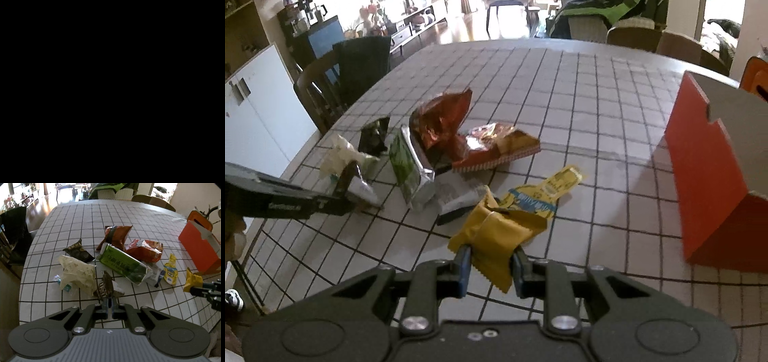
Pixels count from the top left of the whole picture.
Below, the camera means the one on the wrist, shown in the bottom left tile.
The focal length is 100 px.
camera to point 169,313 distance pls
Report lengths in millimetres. 202 mm or so.
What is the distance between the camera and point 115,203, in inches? Depth: 19.0 in.
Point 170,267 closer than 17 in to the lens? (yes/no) yes
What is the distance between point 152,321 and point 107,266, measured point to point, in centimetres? The distance is about 18.3 cm.
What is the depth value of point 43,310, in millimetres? It's roughly 175 mm from the lens.
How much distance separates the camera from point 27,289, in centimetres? 19.1 cm.
